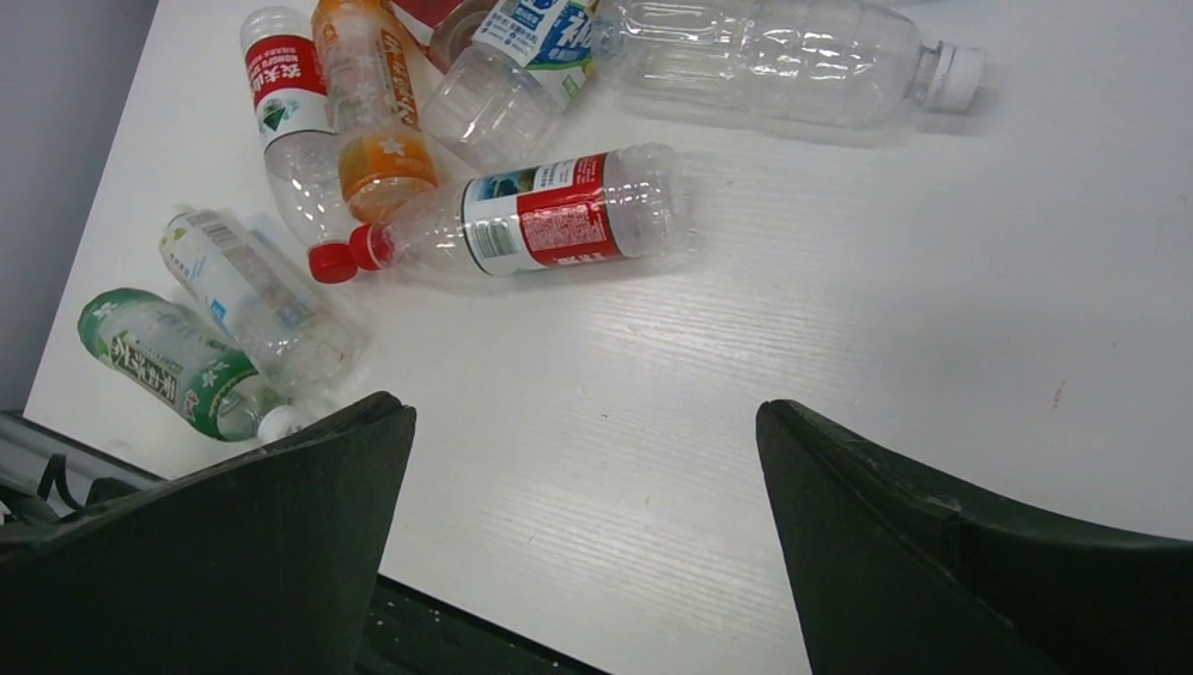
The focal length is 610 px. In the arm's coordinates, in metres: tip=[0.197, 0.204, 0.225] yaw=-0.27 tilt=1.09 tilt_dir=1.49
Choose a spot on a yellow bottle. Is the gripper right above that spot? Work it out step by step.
Yellow bottle: at (387, 169)
Where the gripper would land: (718, 431)
Error right in the image ≈ -0.199 m
Error up in the image ≈ 0.169 m
Image right, in the arm's axes = (cos(yaw), sin(yaw)) = (cos(-0.27), sin(-0.27)) = (0.964, -0.267)
Image up, in the arm's axes = (-sin(yaw), cos(yaw)) = (0.267, 0.964)
Move = error right * image right + error up * image up = -0.199 * (0.964, -0.267) + 0.169 * (0.267, 0.964) = (-0.147, 0.216) m
New position = tip + move = (0.197, 0.204) + (-0.147, 0.216) = (0.050, 0.420) m
Distance to move = sqrt((-0.147)^2 + 0.216^2) = 0.261 m
Lined up (within 0.02 m)? 0.261 >= 0.02, so no
